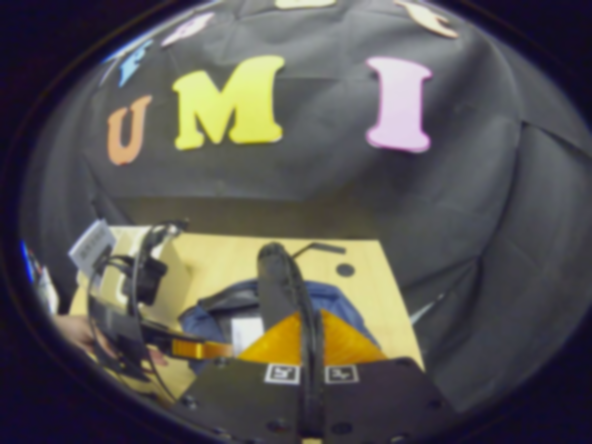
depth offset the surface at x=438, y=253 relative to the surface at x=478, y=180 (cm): 17.0
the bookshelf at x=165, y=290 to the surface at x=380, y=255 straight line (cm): 63.3
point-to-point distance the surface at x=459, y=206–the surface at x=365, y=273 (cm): 39.7
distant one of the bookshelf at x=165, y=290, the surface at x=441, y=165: surface at x=441, y=165
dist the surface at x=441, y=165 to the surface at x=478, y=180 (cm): 16.0
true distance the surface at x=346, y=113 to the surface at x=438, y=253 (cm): 60.6
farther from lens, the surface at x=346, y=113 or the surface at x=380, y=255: surface at x=380, y=255
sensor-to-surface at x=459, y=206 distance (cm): 49.1
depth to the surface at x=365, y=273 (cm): 54.5
